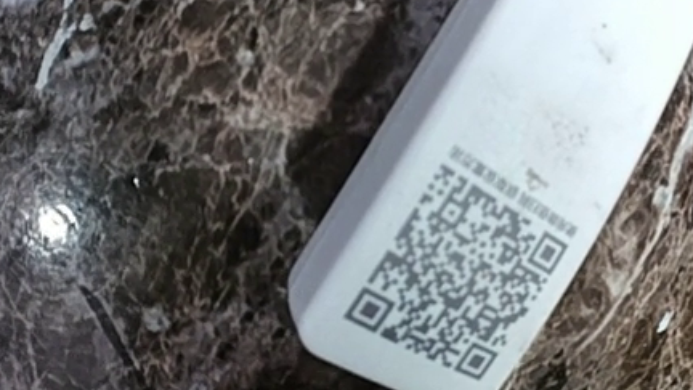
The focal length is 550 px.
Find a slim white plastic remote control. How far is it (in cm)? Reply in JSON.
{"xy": [469, 214], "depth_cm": 7.5}
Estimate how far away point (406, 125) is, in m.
0.08
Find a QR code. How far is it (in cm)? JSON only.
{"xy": [466, 268], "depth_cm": 7.6}
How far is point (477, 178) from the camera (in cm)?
7.5
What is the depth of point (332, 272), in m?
0.07
